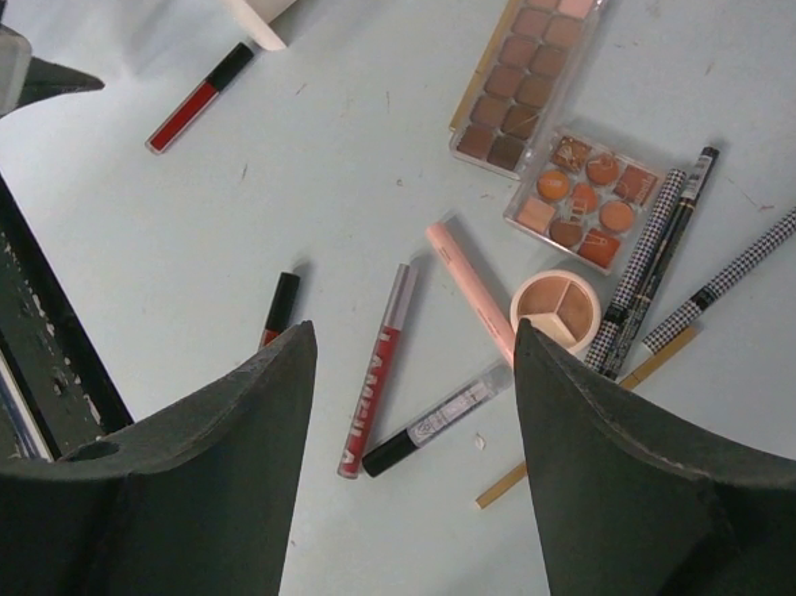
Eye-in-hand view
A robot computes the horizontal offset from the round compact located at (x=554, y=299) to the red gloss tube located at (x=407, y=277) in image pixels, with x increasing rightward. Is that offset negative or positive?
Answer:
negative
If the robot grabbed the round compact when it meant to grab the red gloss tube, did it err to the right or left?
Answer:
right
